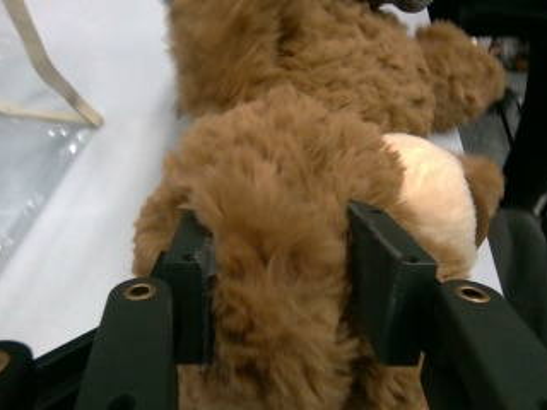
- the surface at (311, 246) range from camera: 9.2 centimeters.
- closer one (the surface at (2, 231), the surface at (245, 258)): The surface at (245, 258).
- the surface at (347, 306) depth from viewpoint: 9.3 centimeters.
- the surface at (108, 65) depth: 34.2 centimeters.
